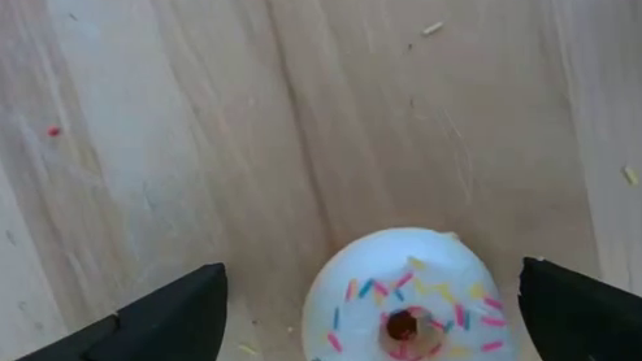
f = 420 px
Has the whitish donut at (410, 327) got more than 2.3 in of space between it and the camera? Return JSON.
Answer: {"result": true}
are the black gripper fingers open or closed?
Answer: open, spread apart
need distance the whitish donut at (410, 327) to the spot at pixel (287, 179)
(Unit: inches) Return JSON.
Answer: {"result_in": 1.9}
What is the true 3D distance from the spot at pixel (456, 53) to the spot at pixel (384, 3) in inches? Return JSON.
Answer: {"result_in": 0.9}
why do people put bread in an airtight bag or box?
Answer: it keeps the bread from drying out and going stale so fast.
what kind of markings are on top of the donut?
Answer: it has little multicoloured sprinkle marks in pink, yellow and blue.
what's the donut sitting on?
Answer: the donut is sitting on a wooden surface.
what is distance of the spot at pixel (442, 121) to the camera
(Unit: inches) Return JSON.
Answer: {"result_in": 4.5}
